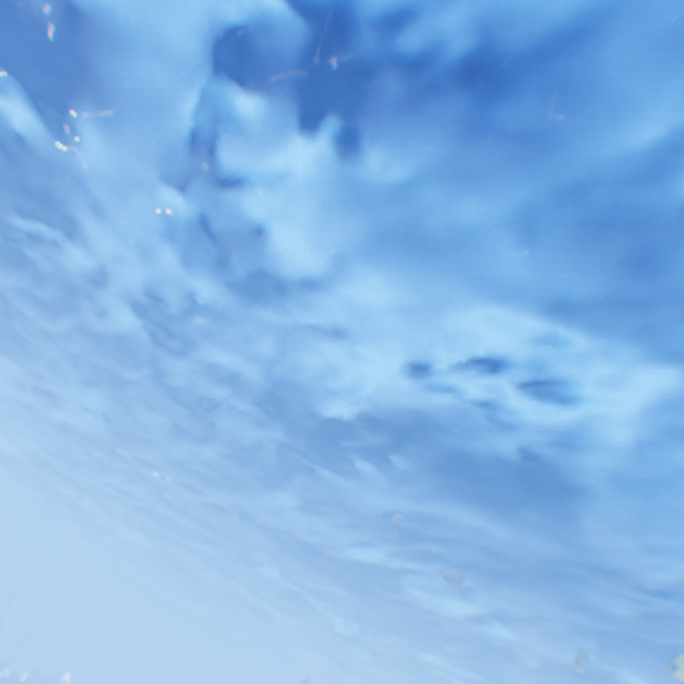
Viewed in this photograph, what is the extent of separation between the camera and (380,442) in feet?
58.0

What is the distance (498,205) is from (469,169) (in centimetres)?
64

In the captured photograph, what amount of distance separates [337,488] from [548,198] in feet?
42.9

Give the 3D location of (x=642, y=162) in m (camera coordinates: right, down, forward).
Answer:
(3.19, -1.87, 9.04)

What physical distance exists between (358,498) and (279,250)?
1004 cm

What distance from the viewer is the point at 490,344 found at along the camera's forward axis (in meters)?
12.9

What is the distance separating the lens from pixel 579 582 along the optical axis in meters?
19.3

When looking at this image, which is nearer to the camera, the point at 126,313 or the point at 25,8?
the point at 25,8

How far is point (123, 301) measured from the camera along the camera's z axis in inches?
685

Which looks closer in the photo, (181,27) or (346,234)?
(181,27)

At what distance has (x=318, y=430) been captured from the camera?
18.6 m

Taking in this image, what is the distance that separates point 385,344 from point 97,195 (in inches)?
236

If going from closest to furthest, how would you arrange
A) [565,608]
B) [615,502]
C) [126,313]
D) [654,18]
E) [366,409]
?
[654,18]
[615,502]
[366,409]
[126,313]
[565,608]

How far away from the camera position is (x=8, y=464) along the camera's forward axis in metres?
40.8

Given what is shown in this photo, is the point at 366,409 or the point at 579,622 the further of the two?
the point at 579,622

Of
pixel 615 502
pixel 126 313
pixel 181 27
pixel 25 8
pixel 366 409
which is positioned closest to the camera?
pixel 181 27

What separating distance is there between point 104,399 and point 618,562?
15526 mm

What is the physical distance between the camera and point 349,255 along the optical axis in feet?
41.1

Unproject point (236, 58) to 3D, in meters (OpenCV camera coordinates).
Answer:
(-1.42, -3.54, 10.22)

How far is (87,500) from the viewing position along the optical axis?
39230 millimetres

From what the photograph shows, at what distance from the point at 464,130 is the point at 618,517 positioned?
949 centimetres

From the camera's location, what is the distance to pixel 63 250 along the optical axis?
16.6 metres

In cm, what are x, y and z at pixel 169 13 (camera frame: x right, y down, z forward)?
(-225, -407, 1007)
